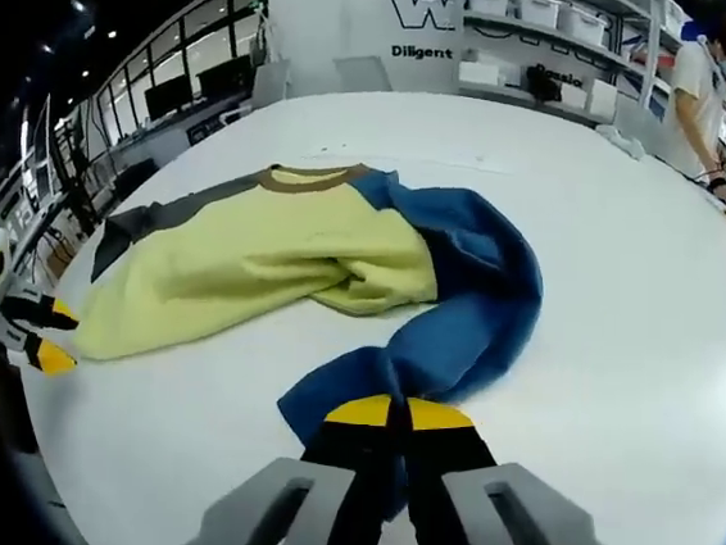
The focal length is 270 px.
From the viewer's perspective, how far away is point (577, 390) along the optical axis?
0.114 meters

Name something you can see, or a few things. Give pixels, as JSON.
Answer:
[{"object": "person", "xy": [697, 94]}]

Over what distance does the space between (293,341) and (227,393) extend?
55 mm

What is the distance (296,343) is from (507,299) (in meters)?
0.132

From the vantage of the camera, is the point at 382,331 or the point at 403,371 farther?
the point at 382,331

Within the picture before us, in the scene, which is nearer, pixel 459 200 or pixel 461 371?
pixel 461 371

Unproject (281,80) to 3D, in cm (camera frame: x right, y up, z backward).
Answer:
(-63.2, 137.7, -153.2)

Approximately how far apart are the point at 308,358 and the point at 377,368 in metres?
0.052

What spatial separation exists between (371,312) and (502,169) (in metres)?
0.276

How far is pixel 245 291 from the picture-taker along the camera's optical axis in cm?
17.6

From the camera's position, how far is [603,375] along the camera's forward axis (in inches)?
4.49

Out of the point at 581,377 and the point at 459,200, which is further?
the point at 459,200

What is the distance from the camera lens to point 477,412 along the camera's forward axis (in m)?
0.120

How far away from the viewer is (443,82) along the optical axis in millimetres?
1881

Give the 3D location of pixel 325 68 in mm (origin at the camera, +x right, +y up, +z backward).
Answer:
(-392, 1793, -1882)

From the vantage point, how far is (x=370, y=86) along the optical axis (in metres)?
1.567

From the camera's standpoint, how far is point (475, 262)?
155mm

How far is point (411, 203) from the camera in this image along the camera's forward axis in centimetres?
19.7
